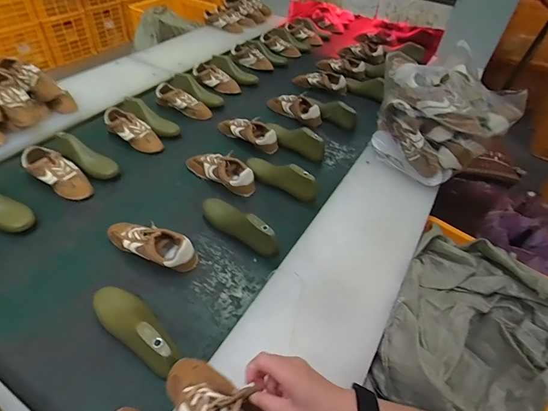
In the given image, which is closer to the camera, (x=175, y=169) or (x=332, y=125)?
(x=175, y=169)

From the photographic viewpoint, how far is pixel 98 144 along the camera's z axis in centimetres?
106.1

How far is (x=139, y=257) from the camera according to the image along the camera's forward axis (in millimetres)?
756

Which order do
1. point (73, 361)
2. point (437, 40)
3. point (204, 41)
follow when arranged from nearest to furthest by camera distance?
point (73, 361), point (204, 41), point (437, 40)

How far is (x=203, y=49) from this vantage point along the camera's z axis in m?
1.61

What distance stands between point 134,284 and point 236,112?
78.7cm

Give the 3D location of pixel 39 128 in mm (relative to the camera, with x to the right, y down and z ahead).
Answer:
(-711, -235, 1031)

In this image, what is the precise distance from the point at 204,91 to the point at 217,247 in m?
0.72

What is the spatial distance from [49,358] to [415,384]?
65.9 centimetres

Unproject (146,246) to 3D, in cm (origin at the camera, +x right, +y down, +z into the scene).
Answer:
(-27.6, 9.0, 73.8)

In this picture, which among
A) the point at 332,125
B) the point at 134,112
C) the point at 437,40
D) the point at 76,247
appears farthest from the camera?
the point at 437,40

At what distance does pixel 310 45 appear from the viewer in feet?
5.98

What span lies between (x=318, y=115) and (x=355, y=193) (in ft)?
1.31

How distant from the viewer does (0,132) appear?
96.9 centimetres

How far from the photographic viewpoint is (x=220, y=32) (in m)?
1.68

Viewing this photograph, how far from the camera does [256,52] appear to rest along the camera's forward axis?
1537 mm

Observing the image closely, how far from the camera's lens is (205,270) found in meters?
0.77

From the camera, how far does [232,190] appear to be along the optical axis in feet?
3.12

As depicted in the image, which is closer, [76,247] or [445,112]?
[76,247]

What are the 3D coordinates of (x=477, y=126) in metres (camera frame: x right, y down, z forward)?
(0.531, -0.207, 0.891)

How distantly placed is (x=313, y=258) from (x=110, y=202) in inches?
22.06

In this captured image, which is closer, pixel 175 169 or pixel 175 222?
pixel 175 222

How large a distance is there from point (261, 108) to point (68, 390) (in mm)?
1100
